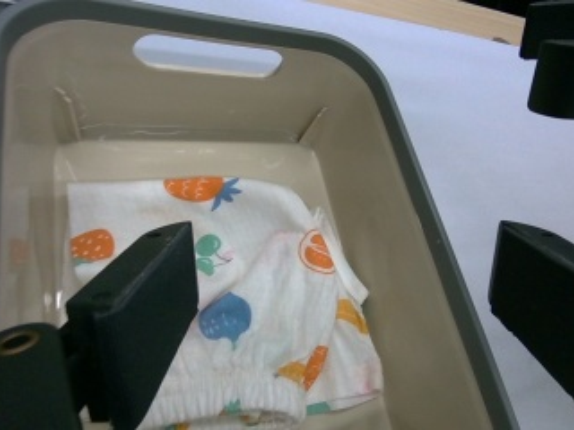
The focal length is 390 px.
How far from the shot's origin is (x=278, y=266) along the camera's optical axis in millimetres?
226

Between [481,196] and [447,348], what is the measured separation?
213 mm

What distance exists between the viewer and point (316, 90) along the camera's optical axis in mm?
259

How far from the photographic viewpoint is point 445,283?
193mm

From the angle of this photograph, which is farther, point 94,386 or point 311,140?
point 311,140

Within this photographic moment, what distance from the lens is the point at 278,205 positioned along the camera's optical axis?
0.787ft

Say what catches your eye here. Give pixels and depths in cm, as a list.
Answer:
- garment [248, 314]: 21.1 cm
- table [515, 180]: 38.7 cm
- basket [434, 242]: 19.9 cm

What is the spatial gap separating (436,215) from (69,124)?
0.696ft

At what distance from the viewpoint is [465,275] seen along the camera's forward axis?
1.022 feet

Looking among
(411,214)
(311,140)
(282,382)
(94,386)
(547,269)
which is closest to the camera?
(94,386)

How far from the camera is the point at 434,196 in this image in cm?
33.6

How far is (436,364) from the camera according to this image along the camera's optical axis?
0.200 meters

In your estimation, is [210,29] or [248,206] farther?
[248,206]

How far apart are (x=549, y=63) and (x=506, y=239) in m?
0.067

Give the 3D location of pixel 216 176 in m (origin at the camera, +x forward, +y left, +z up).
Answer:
(0.246, 0.043, 0.024)

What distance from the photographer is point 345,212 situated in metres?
0.270

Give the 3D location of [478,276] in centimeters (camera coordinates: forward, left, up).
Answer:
(31.4, -16.0, -5.2)

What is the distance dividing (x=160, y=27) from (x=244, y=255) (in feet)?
0.425
